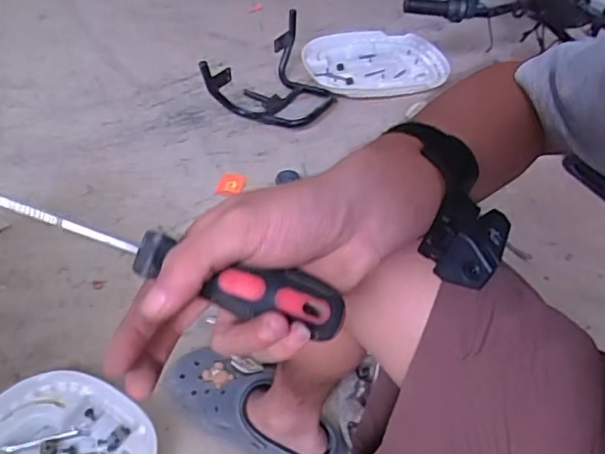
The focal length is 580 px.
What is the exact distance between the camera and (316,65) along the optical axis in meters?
1.509

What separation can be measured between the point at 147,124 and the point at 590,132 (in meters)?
1.124

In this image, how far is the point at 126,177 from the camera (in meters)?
1.175

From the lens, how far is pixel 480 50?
1.560 meters

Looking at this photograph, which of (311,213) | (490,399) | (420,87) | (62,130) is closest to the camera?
(311,213)

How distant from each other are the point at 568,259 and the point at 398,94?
58.2cm

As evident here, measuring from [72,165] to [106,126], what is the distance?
157 millimetres

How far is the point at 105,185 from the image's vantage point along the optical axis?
1148 millimetres

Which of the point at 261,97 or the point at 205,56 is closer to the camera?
the point at 261,97

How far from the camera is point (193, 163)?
122.1 cm

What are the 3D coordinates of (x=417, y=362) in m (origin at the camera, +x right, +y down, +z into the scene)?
(0.088, 0.104, 0.439)

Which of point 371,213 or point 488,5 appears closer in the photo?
point 371,213

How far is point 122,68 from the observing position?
150.5 cm

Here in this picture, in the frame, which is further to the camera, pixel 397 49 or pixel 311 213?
pixel 397 49

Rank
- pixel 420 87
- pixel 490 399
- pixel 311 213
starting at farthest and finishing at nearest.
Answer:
pixel 420 87 > pixel 490 399 > pixel 311 213

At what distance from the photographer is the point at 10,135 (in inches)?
49.86

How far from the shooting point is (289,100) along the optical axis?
1.409 meters

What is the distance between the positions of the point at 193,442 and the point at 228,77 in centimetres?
81.4

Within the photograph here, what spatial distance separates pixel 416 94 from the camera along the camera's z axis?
1.415m

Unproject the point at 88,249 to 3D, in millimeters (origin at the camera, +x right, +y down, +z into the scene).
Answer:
(-377, 40, 1012)

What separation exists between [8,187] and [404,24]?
1.245 metres

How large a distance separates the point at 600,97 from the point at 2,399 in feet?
2.584

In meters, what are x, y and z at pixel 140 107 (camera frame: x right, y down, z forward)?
(-0.389, -0.287, 1.382)
